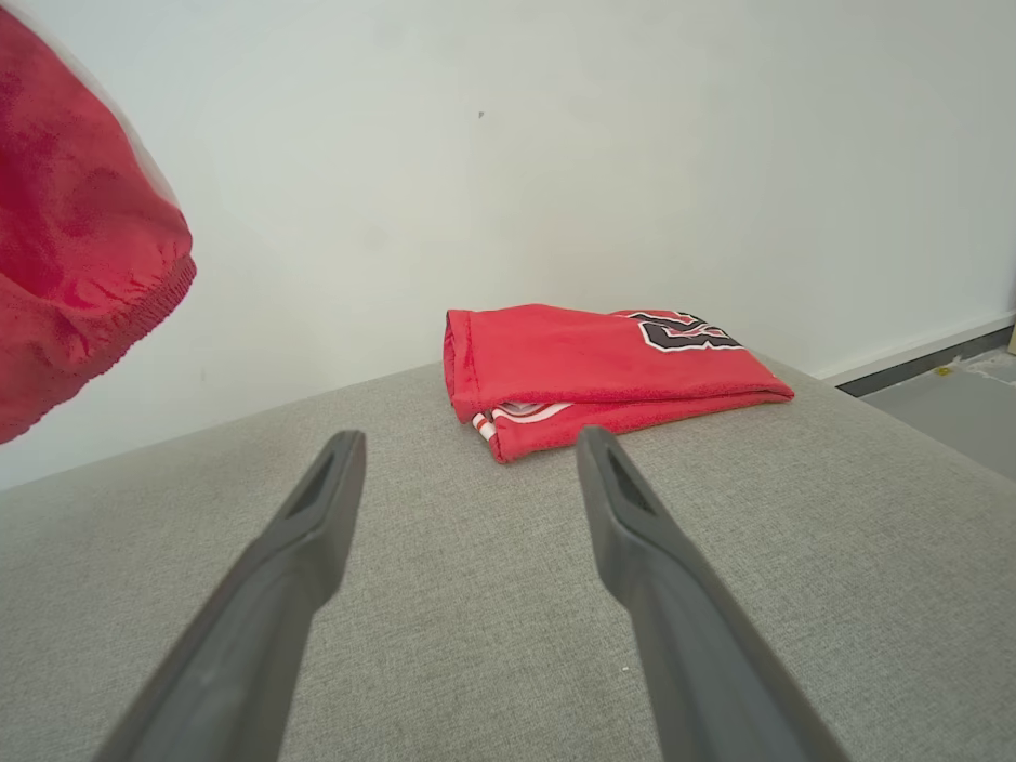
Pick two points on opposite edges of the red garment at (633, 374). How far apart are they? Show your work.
Actual span: about 21.5 cm
Edge pixels: (447, 388), (761, 365)
Span in the image = sqrt((761 - 447)^2 + (388 - 365)^2) = 315 px
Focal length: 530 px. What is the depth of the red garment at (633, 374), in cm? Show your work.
Distance from the camera = focal length * actual span / span in the image = 530 * 21.5 / 315 = 36.2 cm
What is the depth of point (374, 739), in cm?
19.8
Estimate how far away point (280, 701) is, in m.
0.07
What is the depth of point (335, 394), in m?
0.48
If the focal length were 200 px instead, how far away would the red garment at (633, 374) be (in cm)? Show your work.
Distance from the camera = focal length * actual span / span in the image = 200 * 21.5 / 315 = 13.7 cm
